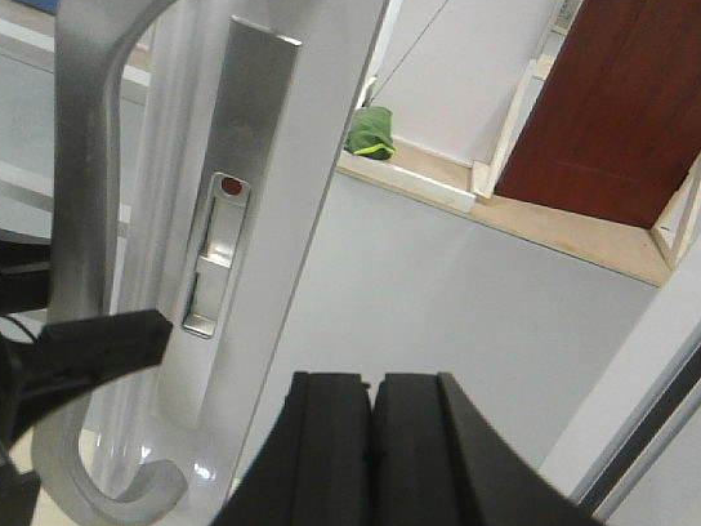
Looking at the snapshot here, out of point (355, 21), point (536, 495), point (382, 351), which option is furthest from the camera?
point (382, 351)

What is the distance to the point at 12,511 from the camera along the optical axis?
7.56 inches

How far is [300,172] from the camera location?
0.899ft

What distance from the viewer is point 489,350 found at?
1.885m

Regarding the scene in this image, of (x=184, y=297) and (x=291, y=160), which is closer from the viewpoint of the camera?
(x=291, y=160)

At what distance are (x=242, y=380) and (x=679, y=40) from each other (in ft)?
8.840

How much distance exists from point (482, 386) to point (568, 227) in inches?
48.19

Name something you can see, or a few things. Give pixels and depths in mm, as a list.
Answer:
- lock plate (223, 219): 292 mm
- brown door (629, 76): 2543 mm

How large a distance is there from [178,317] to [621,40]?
8.487 ft

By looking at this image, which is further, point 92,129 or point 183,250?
point 183,250

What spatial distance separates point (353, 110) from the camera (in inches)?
10.27

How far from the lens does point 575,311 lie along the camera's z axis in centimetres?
220.5

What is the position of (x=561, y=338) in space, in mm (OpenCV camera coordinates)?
(674, 241, 2040)

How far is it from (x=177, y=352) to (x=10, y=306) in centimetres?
8.0

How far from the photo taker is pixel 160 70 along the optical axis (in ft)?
0.857

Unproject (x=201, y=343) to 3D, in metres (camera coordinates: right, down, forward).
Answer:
(-0.075, 0.041, 0.328)

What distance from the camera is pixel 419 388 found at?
10.7 cm

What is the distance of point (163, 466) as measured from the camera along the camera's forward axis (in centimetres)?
37.1
